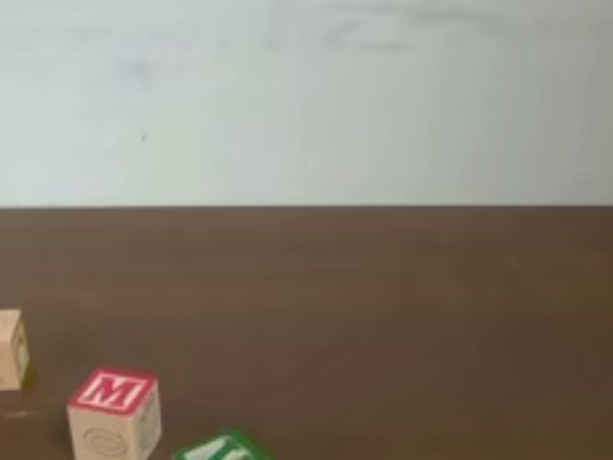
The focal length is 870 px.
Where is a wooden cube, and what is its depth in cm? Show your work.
Pixel: (119, 405)
Endpoints: (70, 421), (159, 421)
Apparent span = 159 - 70 = 89 px
Actual span ≈ 3.8 cm
Depth = focal length × actual span / apparent span = 870 × 3.8 / 89 = 37.1 cm
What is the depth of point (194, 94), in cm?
58.9
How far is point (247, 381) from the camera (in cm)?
44.0
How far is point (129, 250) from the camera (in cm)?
57.3
